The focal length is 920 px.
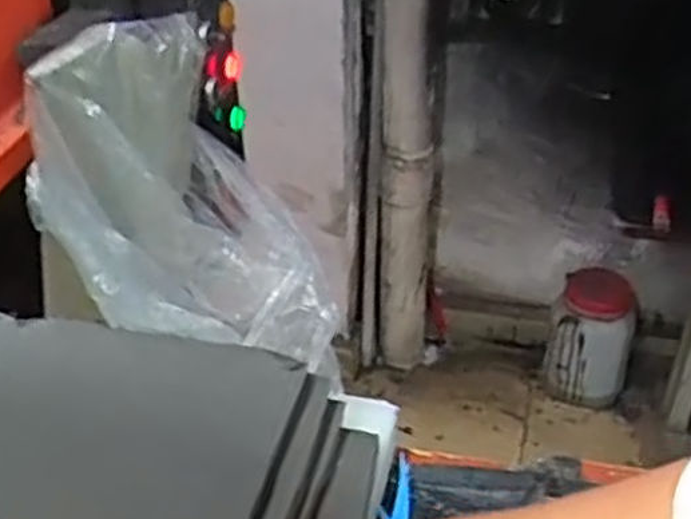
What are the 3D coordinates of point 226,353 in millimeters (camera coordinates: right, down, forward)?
(-78, 61, 594)

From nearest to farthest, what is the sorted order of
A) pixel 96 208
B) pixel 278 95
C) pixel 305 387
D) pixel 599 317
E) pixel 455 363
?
pixel 305 387 → pixel 96 208 → pixel 278 95 → pixel 599 317 → pixel 455 363

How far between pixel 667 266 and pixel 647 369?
239 millimetres

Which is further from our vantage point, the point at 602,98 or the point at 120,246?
the point at 602,98

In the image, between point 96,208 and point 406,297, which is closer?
point 96,208

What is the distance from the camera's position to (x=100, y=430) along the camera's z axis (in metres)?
0.596

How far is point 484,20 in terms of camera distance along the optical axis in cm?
173.2

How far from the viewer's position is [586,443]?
2057 millimetres

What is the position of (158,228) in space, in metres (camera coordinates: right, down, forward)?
(-0.151, -0.025, 0.733)

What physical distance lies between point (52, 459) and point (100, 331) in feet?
0.296

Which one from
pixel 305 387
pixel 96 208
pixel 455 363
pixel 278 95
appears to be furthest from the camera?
pixel 455 363

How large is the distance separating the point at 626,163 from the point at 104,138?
1506 millimetres

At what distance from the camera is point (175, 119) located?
0.770m

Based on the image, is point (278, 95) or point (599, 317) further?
point (599, 317)

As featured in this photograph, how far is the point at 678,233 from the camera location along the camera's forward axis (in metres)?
1.345

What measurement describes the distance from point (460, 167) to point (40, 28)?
130.9cm

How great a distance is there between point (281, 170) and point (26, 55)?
1.155m

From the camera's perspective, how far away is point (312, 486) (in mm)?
566

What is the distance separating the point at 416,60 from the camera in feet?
5.789

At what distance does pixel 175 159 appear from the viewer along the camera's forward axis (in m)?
0.802

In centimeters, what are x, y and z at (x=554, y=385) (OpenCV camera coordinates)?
(46.4, 28.2, 208.4)

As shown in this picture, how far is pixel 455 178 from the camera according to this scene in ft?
6.475

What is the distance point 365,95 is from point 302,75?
0.153 m
